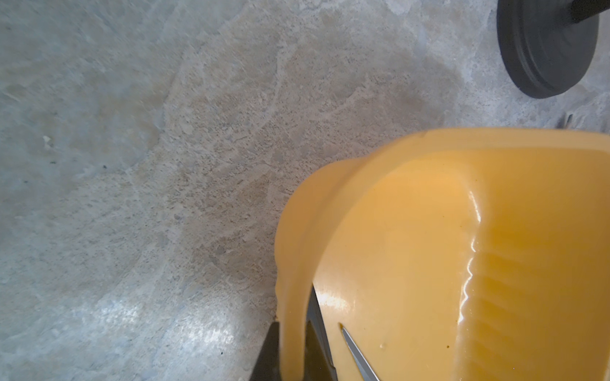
Q: Give me the range from the camera to point 5,184. Report lengths in millimetres. Return JSON.
A: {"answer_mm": 94}
Q: Need to know how much deeper point 139,5 is than point 284,374. Report lengths in millimetres. Return JSON.
A: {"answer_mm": 44}
Q: Can you see whether point 52,263 or point 416,15 is farther from the camera? Return JSON.
A: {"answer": "point 416,15"}
Q: Estimate the camera's range to point 29,98. Report lengths in millimetres. Return JSON.
A: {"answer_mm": 96}
